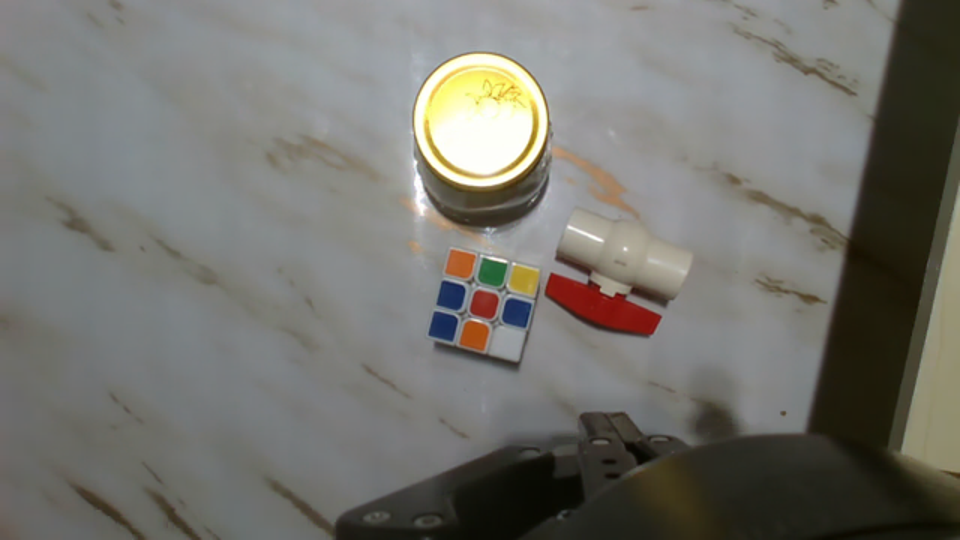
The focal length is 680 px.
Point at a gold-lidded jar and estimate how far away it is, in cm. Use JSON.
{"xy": [482, 117], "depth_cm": 35.1}
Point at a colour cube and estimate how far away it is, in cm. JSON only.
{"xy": [482, 317], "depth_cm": 38.0}
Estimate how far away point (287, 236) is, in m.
0.438
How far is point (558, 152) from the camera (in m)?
0.437
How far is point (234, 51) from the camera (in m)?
0.443
